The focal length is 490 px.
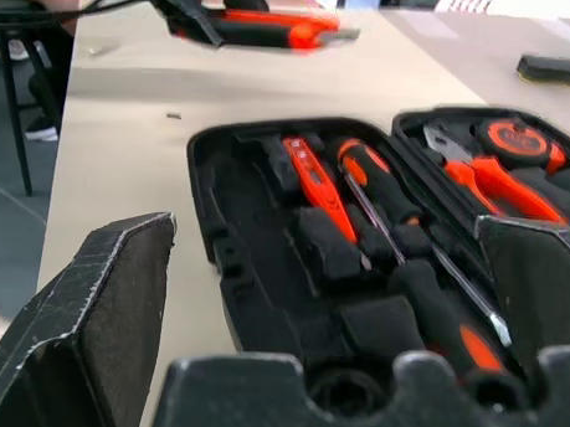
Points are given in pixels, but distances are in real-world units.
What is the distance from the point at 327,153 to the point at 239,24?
0.10m

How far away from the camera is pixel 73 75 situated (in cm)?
42.7

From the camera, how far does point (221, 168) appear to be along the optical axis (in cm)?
31.5

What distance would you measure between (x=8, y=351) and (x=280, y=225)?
8.92 inches

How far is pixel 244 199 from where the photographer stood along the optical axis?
0.975 ft

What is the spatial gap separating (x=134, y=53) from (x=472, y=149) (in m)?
0.33

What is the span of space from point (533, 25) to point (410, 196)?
61.5 cm

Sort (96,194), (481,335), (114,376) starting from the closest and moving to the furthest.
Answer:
(114,376) → (481,335) → (96,194)

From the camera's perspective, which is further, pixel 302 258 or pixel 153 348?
pixel 302 258

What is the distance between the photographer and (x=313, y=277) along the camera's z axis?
24.8 cm

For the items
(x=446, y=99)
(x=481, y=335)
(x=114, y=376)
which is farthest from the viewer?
(x=446, y=99)

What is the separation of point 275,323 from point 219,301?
0.152 feet

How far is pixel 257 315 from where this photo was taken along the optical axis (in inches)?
8.22

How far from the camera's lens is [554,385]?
48 millimetres

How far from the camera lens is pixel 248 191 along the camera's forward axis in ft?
1.00

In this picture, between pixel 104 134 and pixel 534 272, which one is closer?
pixel 534 272

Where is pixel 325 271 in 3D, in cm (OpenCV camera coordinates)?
(2.0, 2.8, 24.2)

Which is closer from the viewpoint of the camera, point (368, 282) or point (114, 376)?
point (114, 376)

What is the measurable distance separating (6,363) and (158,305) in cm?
3.4

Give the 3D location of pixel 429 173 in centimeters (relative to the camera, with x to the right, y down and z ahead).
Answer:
(9.3, -2.6, 31.2)

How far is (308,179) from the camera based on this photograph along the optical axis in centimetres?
29.9

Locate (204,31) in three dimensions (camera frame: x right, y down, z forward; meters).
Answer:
(-0.051, -0.117, 0.313)

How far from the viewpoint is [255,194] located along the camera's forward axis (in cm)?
30.4
